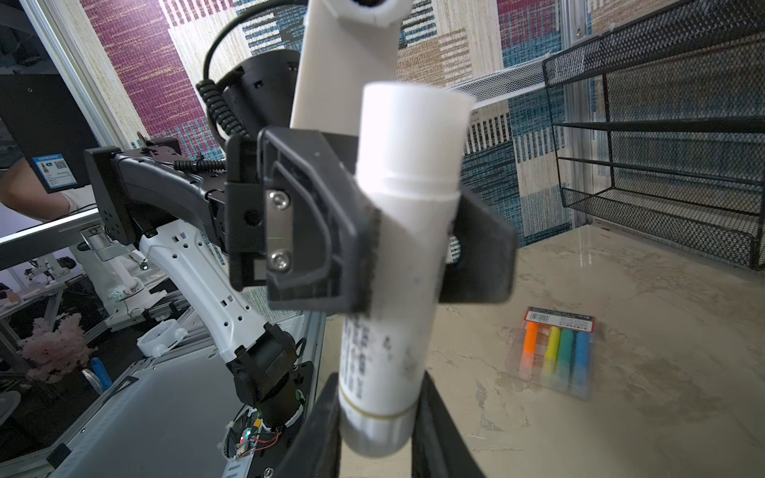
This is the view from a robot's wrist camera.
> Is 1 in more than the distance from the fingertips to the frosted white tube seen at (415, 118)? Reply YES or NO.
NO.
